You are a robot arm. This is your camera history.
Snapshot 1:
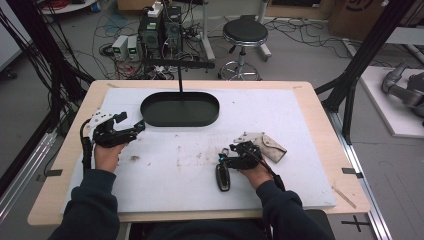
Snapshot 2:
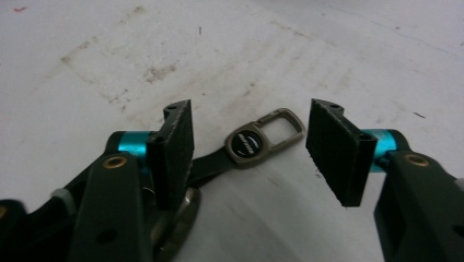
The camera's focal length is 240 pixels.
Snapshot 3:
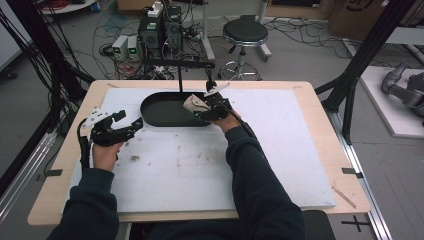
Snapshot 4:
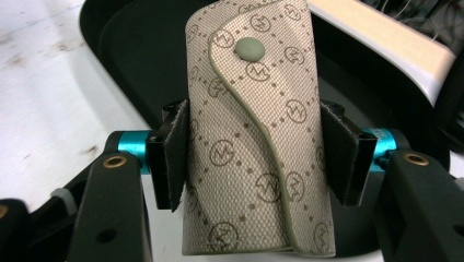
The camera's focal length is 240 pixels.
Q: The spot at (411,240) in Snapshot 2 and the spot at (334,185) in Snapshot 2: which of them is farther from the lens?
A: the spot at (334,185) in Snapshot 2
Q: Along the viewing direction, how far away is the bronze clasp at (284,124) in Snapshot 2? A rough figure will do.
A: 13 centimetres
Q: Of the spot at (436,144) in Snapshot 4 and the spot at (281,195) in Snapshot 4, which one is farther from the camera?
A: the spot at (436,144) in Snapshot 4
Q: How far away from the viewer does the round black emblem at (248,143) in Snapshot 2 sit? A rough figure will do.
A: 13 centimetres
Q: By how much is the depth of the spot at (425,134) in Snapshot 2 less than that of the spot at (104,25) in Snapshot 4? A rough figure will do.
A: 9 centimetres
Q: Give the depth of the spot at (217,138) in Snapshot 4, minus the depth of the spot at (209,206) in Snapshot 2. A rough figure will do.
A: -3 centimetres
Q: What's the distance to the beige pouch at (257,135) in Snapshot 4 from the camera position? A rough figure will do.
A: 8 centimetres
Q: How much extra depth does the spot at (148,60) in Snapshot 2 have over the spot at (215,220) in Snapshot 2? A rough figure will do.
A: 5 centimetres
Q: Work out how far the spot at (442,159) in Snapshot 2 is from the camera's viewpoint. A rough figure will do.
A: 12 centimetres
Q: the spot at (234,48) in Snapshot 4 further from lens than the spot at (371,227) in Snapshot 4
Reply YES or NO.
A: NO
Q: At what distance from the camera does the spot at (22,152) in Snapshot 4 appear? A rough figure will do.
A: 16 centimetres
